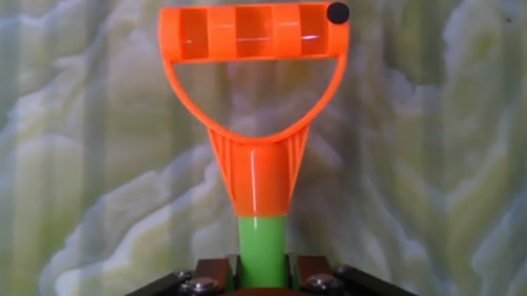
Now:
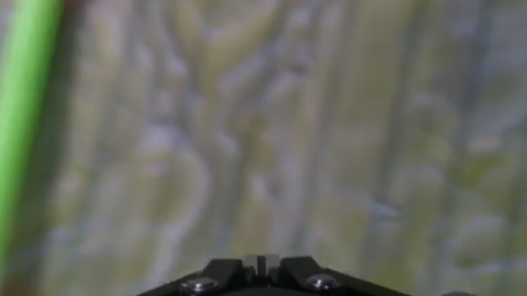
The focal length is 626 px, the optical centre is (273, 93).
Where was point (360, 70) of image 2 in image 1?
out of view
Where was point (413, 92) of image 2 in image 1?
out of view
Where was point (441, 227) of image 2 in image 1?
out of view
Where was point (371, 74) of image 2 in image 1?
out of view
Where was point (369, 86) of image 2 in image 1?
out of view
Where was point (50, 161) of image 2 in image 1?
out of view
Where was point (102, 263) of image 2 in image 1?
out of view
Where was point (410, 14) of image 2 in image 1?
out of view
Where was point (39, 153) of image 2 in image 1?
out of view
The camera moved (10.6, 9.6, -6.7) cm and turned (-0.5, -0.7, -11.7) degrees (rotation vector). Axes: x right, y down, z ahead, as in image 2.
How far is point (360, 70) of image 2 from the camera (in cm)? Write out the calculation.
Same point in image 1: out of view, so can't triangulate
Depth ~ 36.4 cm
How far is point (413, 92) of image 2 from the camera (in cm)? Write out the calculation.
Same point in image 1: out of view, so can't triangulate
Depth ~ 36.5 cm
